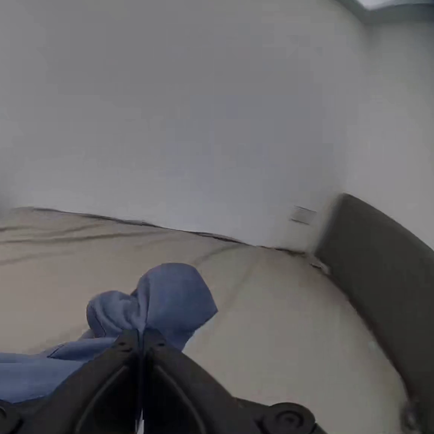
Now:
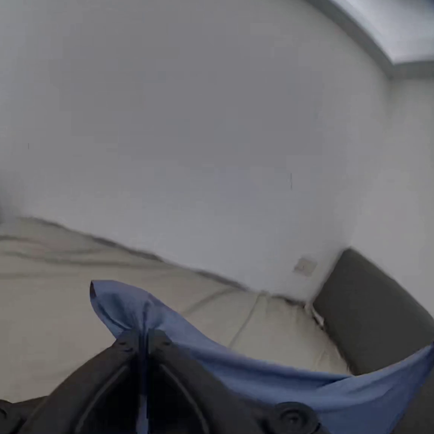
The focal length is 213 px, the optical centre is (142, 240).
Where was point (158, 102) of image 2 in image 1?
[124, 75]
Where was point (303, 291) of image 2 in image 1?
[303, 241]
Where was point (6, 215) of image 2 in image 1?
[0, 210]
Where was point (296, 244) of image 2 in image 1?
[288, 194]
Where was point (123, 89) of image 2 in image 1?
[88, 70]
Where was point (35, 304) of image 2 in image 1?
[33, 282]
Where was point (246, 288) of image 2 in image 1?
[244, 244]
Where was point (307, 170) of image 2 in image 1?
[286, 117]
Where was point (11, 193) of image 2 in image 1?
[2, 189]
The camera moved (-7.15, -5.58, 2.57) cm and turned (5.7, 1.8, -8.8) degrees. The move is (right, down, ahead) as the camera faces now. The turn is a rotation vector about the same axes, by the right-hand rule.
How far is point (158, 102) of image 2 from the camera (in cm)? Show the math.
In image 1: (124, 75)
Lens distortion: too large to triangulate
Estimated depth ≈ 83.6 cm
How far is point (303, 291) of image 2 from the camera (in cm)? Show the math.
In image 1: (303, 241)
Lens distortion: too large to triangulate
Estimated depth ≈ 112.1 cm
